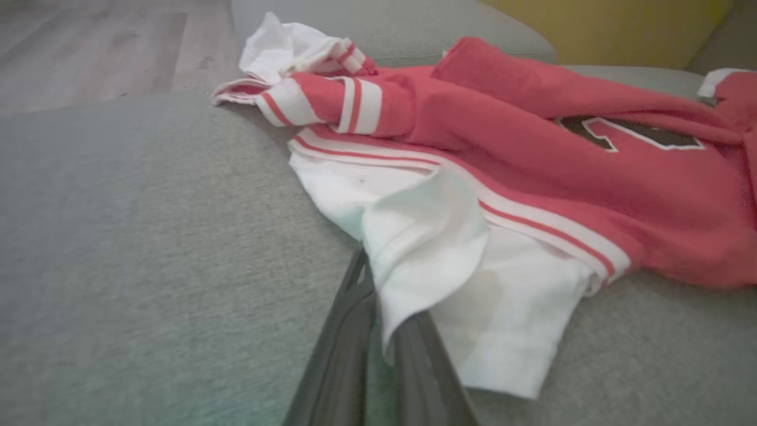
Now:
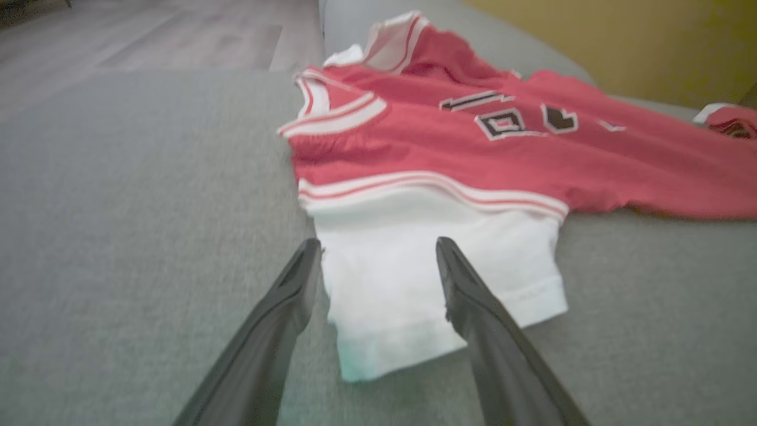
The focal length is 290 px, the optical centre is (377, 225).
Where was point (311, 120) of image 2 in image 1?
moved
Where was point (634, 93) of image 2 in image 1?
[595, 58]
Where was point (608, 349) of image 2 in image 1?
out of view
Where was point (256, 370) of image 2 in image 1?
on the gripper
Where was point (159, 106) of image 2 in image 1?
out of view
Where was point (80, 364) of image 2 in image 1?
out of view
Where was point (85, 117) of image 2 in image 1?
out of view
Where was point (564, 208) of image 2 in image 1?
moved
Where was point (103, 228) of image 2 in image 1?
out of view
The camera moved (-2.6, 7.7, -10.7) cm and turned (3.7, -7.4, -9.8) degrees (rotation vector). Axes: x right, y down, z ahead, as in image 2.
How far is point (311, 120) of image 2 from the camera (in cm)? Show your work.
Match in image 1: it moved, so can't triangulate
Estimated depth ≈ 18.9 cm
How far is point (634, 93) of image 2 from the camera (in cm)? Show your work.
Match in image 1: (595, 58)
Lens distortion: too large to triangulate
Estimated depth ≈ 59.3 cm
